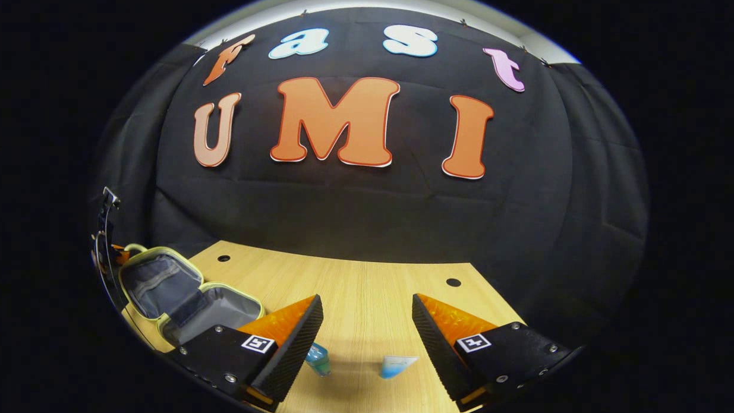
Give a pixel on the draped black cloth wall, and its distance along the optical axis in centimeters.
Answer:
(363, 208), 56.7 centimeters

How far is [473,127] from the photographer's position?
0.457 meters

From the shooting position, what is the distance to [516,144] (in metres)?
0.465

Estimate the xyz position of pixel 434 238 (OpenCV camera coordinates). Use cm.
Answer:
(22.5, 12.0, 60.9)

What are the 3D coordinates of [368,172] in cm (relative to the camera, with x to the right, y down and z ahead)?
(0.5, -10.6, 52.2)

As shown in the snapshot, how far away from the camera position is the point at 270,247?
645mm

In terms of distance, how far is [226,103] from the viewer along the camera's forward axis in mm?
427

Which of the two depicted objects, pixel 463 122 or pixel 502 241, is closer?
pixel 463 122

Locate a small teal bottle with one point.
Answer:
(318, 359)

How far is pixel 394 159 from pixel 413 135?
0.094 metres

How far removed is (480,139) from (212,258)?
1023 mm

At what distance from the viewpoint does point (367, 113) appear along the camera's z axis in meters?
0.453

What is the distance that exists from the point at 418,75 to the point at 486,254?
74.0cm

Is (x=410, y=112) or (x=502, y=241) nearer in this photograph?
(x=410, y=112)

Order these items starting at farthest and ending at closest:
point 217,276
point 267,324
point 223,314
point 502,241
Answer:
1. point 502,241
2. point 217,276
3. point 223,314
4. point 267,324

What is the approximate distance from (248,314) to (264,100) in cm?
66.3

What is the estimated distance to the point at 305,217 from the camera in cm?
58.6

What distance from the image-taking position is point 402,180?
530 millimetres

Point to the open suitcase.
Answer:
[179, 297]

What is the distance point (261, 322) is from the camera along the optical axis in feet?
0.282
